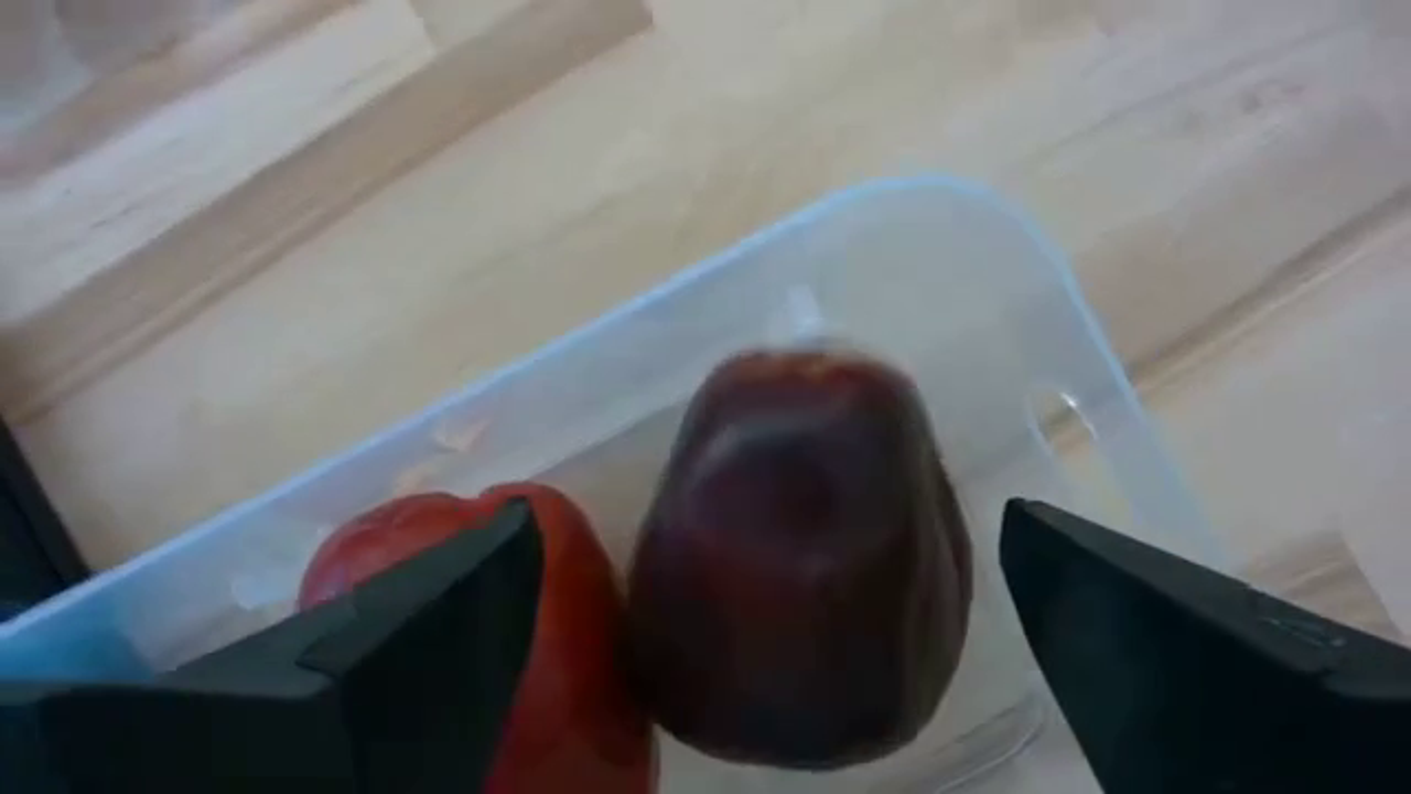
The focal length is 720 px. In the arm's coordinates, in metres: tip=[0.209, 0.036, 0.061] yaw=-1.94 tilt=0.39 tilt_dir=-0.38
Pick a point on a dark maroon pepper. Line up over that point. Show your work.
Dark maroon pepper: at (801, 565)
Where the gripper would land: (777, 529)
Gap right in the image ≈ 0.003 m
Gap up in the image ≈ -0.004 m
Image right, in the arm's axes = (cos(yaw), sin(yaw)) = (cos(-1.94), sin(-1.94)) = (-0.361, -0.933)
Image up, in the arm's axes = (-sin(yaw), cos(yaw)) = (0.933, -0.361)
Move = gap right · image right + gap up · image up = 0.003 · (-0.361, -0.933) + (-0.004) · (0.933, -0.361) = (-0.005, -0.001) m
New position = tip + move = (0.209, 0.036) + (-0.005, -0.001) = (0.204, 0.035) m
Distance to move = √((-0.005)² + (-0.001)²) = 0.005 m
Lined up before the move (within 0.02 m)? 0.005 < 0.02, so yes
